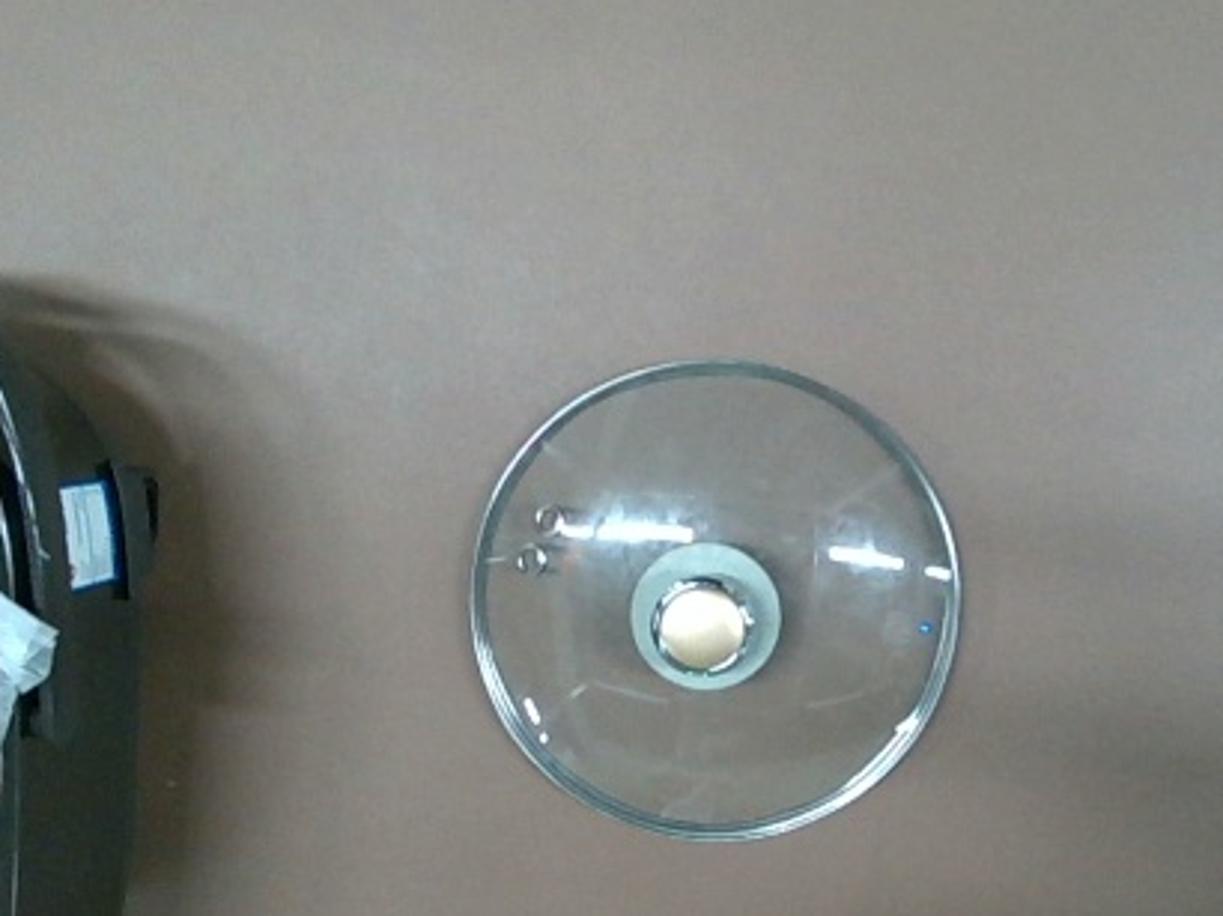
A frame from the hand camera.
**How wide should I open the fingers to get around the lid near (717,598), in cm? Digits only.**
24.3

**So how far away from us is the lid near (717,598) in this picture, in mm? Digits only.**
515

